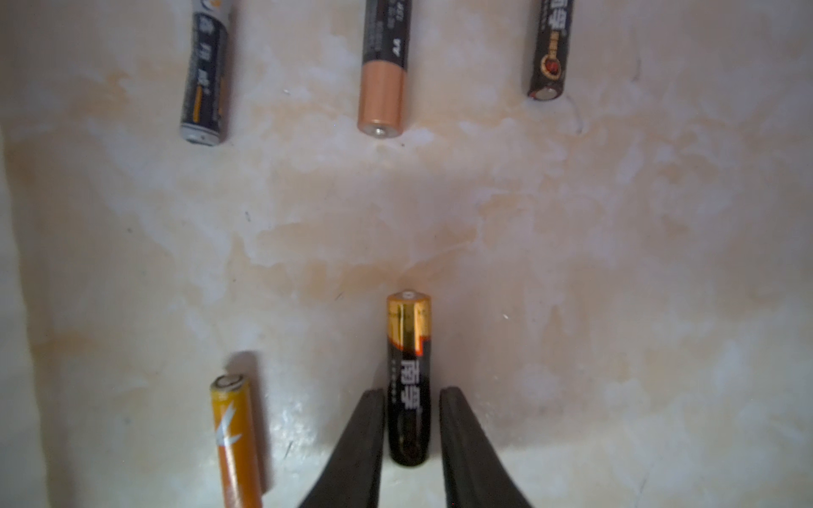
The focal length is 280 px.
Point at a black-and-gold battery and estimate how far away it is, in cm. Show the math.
Pixel: (407, 304)
Edges: (389, 378), (429, 378)
Apparent span = 429 - 389 = 40 px
Actual span ≈ 1.2 cm
Distance from the camera = focal length * actual span / apparent span = 280 * 1.2 / 40 = 8.4 cm
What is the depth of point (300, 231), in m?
0.095
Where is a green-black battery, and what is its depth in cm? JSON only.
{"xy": [201, 115], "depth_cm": 8.3}
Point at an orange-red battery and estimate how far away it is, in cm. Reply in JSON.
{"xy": [230, 387], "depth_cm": 8.8}
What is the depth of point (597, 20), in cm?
10.0
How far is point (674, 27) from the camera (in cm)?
10.3
